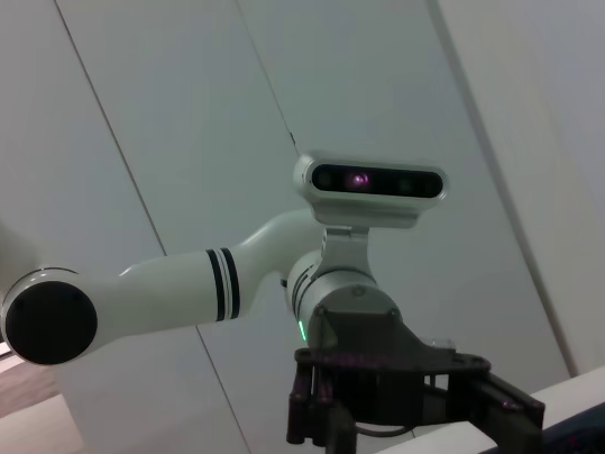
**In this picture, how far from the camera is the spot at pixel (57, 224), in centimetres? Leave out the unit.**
132.6

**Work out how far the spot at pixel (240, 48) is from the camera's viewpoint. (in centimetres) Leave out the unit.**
128.0

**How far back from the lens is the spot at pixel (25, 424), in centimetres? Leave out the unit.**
352.3

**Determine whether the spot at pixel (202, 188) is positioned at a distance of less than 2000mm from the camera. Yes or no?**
Yes.

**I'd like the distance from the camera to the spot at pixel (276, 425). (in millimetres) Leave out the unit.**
1454

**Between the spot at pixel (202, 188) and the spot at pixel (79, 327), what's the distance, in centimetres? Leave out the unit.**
78.1

